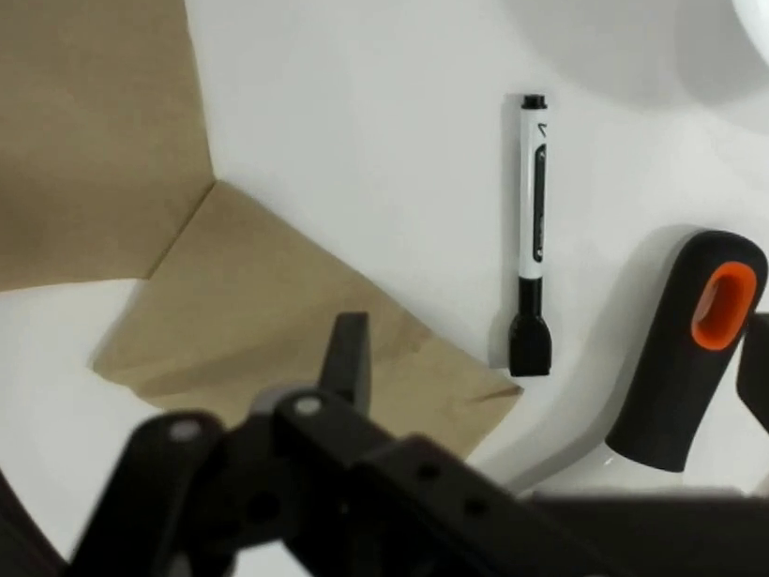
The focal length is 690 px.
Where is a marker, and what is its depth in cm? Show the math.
Pixel: (528, 329)
Edges: (530, 95), (530, 375)
Span in the image = 375 - 95 = 280 px
Actual span ≈ 12.3 cm
Depth = focal length * actual span / span in the image = 690 * 12.3 / 280 = 30.3 cm
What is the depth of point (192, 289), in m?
0.29
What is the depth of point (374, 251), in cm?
29.5
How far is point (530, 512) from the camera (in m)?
0.08
